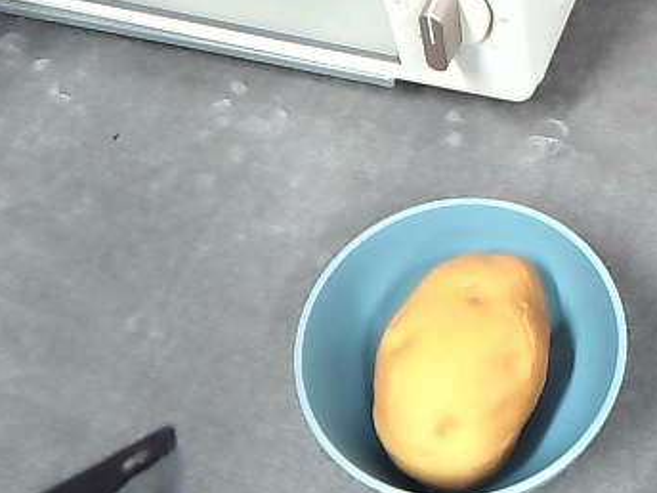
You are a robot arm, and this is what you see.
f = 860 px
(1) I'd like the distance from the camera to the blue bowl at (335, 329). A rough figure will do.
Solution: 0.34m
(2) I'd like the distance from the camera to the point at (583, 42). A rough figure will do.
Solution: 0.43m
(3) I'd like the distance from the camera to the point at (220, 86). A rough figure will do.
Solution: 0.48m
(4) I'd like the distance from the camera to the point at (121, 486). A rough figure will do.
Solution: 0.11m
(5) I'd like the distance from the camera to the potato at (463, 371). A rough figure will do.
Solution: 0.30m
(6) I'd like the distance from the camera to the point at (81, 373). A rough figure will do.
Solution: 0.41m
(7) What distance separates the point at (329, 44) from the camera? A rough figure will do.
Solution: 0.42m
